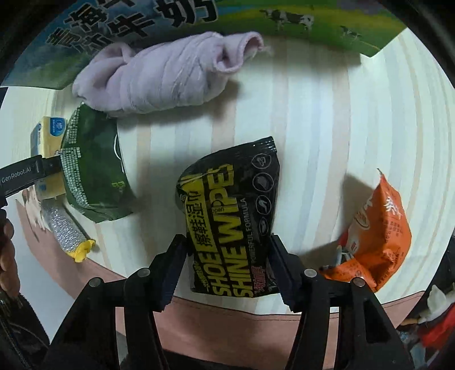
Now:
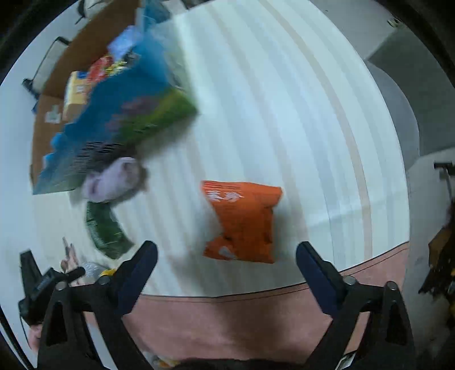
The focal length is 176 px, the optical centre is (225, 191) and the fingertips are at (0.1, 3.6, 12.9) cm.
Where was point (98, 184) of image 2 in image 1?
[119, 75]
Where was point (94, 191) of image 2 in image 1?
[106, 85]
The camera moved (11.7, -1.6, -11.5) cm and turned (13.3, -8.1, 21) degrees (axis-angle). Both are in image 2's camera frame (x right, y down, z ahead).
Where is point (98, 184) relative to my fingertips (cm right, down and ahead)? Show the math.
Match in image 1: (119, 75)
Lens distortion: too large to triangulate
Depth ≈ 20.7 cm
Right of the camera ≈ -18.3 cm
Down from the camera ≈ -1.0 cm
From the fingertips = (right, down, depth) - fingertips = (-18.3, -1.0, 20.7) - (0.1, 3.6, 12.9) = (-18.4, -4.6, 7.8) cm
Between the fingers? no
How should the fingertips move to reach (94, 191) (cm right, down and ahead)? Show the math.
Match in image 1: (106, 85)
Lens distortion: too large to triangulate
Depth ≈ 21.0 cm
Right of the camera ≈ -19.4 cm
Down from the camera ≈ -0.1 cm
From the fingertips = (right, down, depth) - fingertips = (-19.4, -0.1, 21.0) - (0.1, 3.6, 12.9) = (-19.5, -3.7, 8.1) cm
Between the fingers? no
